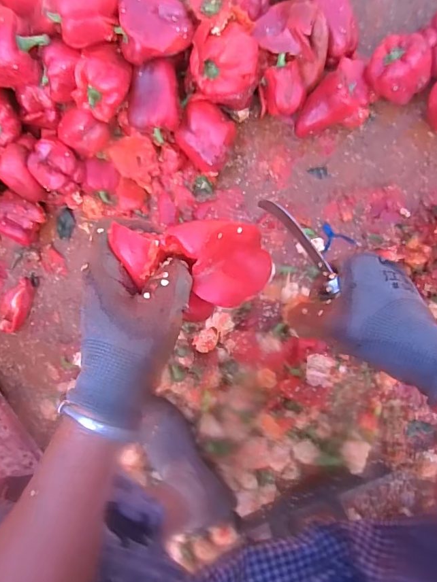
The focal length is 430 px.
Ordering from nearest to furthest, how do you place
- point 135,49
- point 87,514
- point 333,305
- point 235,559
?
point 87,514
point 333,305
point 235,559
point 135,49

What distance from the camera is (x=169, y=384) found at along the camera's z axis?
2.325 feet

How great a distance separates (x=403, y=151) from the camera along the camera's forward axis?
0.747m

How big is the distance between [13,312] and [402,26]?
0.852m

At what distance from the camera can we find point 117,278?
28.5 centimetres

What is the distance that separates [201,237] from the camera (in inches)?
11.98

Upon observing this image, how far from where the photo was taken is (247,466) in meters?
0.688

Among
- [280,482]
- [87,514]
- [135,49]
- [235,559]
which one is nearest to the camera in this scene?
[87,514]

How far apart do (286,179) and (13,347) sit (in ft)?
2.001

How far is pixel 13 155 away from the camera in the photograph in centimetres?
71.8

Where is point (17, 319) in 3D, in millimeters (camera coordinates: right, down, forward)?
(-380, 57, 801)

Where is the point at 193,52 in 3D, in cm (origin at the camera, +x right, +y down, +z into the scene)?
(-3.6, -33.8, 66.4)

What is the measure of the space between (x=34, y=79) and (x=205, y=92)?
0.249m

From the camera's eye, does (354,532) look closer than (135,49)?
Yes

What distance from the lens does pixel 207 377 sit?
2.277 feet

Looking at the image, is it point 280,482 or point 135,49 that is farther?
point 280,482

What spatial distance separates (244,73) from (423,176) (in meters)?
0.336

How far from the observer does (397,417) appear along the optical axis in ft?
2.296

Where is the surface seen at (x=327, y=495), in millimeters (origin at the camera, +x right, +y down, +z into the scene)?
(182, 345, 681)

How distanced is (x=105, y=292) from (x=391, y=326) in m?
0.198

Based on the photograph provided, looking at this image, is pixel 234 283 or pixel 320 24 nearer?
pixel 234 283

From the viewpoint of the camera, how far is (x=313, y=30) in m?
0.687

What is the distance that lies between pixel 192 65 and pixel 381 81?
288mm
